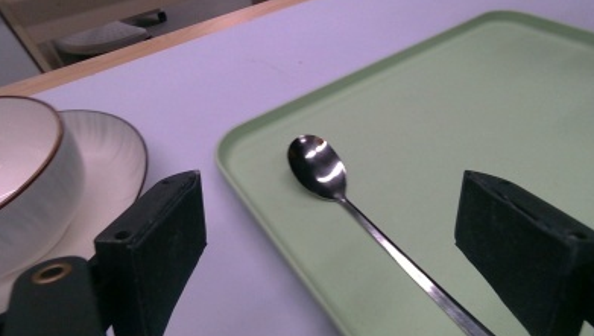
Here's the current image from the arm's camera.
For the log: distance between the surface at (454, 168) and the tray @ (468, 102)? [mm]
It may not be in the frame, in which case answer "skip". 83 mm.
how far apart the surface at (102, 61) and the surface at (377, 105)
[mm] 352 mm.
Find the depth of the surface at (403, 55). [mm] 328 mm.
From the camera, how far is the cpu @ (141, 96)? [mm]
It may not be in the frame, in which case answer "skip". skip
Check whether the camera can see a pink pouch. Nope.
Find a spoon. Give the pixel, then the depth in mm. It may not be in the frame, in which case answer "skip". (319, 166), 223 mm
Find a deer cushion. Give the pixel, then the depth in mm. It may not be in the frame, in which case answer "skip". skip
